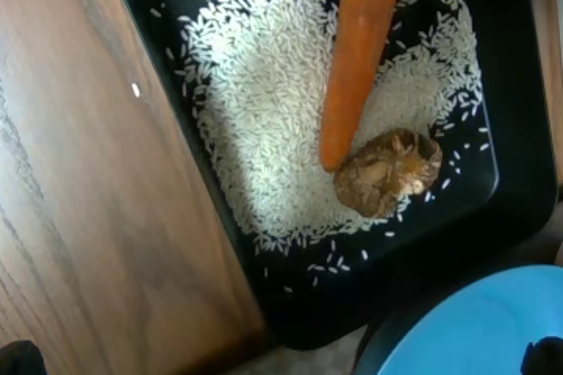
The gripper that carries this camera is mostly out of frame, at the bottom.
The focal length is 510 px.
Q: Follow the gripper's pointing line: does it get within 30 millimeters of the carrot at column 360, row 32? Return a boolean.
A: False
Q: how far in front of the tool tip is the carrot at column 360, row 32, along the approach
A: I'd say 184 millimeters.
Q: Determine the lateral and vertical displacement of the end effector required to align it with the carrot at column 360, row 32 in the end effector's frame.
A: Go 36 millimeters to the right and 32 millimeters up.
